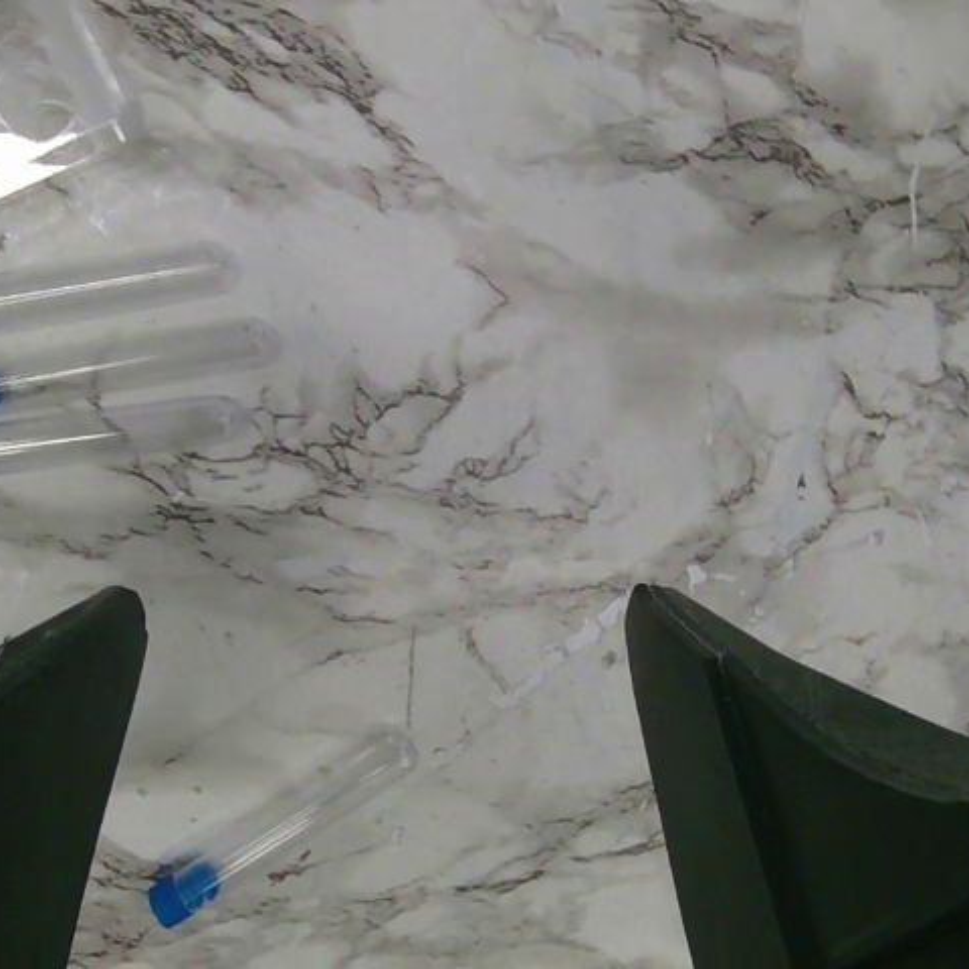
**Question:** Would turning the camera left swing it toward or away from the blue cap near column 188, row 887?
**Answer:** toward

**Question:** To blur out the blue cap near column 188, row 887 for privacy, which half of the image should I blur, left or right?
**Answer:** left

